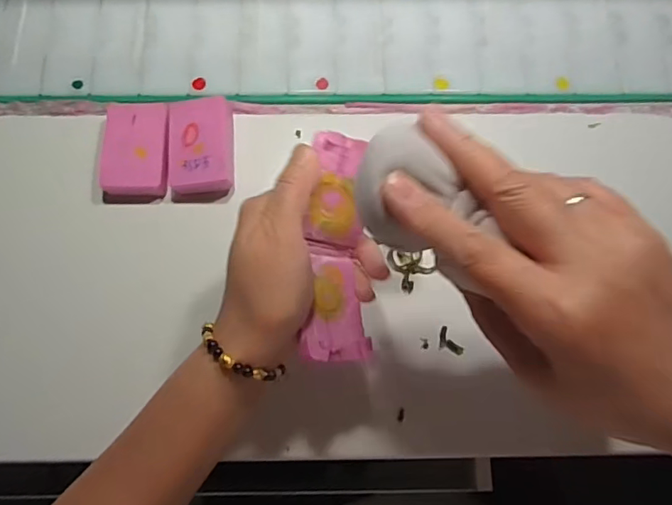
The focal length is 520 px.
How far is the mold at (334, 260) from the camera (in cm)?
30.4
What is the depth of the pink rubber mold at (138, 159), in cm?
38.5
